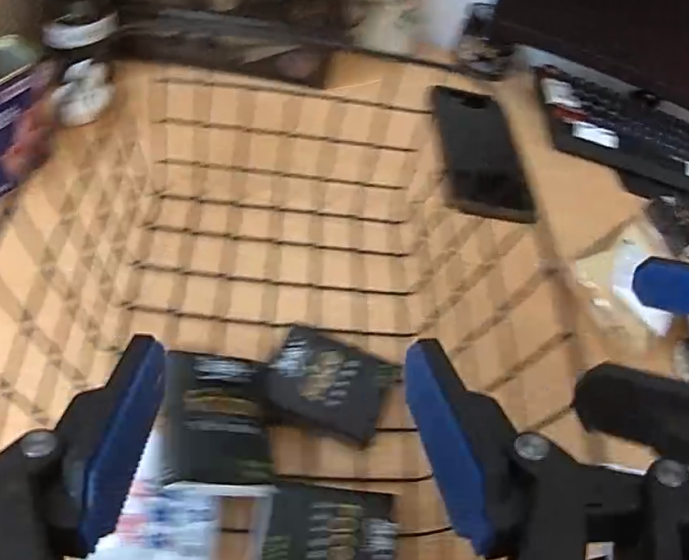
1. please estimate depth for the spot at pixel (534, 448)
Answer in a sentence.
Measured from the camera, the spot at pixel (534, 448) is 8.2 cm away.
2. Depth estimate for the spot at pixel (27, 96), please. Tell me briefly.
The spot at pixel (27, 96) sits 25.3 cm from the camera.
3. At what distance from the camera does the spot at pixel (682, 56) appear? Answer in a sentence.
The distance from the camera to the spot at pixel (682, 56) comes out to 33.8 cm.
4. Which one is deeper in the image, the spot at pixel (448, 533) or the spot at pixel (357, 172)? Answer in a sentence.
Of the two, the spot at pixel (357, 172) and the spot at pixel (448, 533), the farther is the spot at pixel (357, 172).
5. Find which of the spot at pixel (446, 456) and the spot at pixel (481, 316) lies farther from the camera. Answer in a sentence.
Of the spot at pixel (446, 456) and the spot at pixel (481, 316), the one farther from the camera is the spot at pixel (481, 316).
